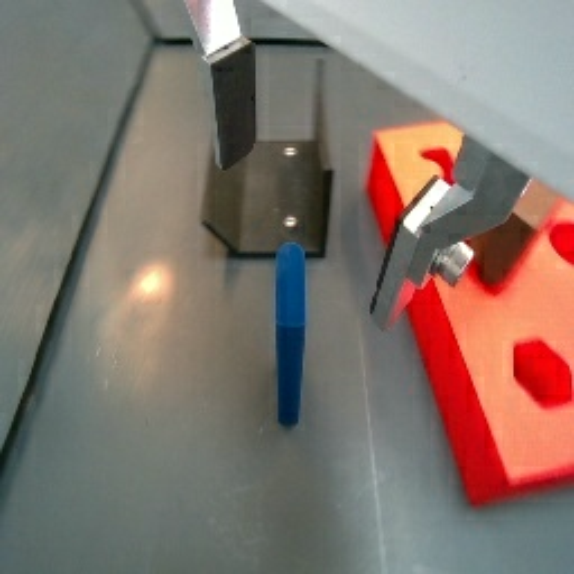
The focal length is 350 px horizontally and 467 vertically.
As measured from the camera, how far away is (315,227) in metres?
0.32

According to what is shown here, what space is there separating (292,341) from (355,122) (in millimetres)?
293

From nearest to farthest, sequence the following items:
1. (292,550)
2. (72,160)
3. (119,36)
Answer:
(292,550) → (72,160) → (119,36)

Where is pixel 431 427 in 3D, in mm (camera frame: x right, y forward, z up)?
(106, 246, -73)

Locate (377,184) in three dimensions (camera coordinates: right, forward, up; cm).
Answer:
(9.0, 32.3, 7.2)

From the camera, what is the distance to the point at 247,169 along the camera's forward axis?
1.178 feet

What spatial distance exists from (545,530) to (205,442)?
0.22 meters

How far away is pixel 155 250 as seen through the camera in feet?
1.06

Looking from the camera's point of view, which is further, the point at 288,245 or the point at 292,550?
the point at 292,550

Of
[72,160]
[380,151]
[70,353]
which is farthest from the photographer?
[72,160]

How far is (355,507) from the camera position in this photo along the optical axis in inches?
8.80

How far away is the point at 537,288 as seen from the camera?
236 mm

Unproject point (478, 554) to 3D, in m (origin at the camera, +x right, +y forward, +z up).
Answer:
(0.120, 0.211, -0.121)

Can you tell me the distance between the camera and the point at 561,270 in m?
0.24

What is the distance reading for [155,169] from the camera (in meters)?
0.37

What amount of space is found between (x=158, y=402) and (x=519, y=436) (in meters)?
0.23

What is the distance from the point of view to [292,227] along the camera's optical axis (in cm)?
32.1

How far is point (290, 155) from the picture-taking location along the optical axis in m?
0.36

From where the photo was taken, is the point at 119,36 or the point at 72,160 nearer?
the point at 72,160

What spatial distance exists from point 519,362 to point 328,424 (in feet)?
0.43

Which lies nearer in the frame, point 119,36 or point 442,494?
point 442,494

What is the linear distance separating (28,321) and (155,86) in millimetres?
280
